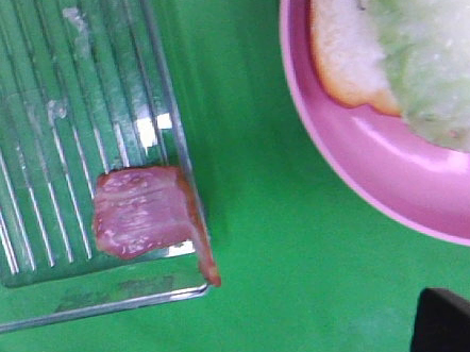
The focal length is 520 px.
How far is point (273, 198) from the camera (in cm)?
28.8
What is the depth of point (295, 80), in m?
0.241
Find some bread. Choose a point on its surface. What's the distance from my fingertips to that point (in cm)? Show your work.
Where the fingertips would meet: at (201, 329), depth ≈ 12.1 cm
Bread: at (347, 50), depth ≈ 24.8 cm
Ahead = object depth - fingertip depth = 24.8 - 12.1 = 12.7 cm
Right of the fingertips ≈ 6.8 cm
Down from the fingertips ≈ -9.8 cm
Straight-line distance = √(ahead² + right² + down²) = √(12.7² + 6.8² + (-9.8)²) = 17.4 cm
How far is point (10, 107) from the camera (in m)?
0.286
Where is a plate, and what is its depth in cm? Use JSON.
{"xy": [457, 198], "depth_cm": 26.9}
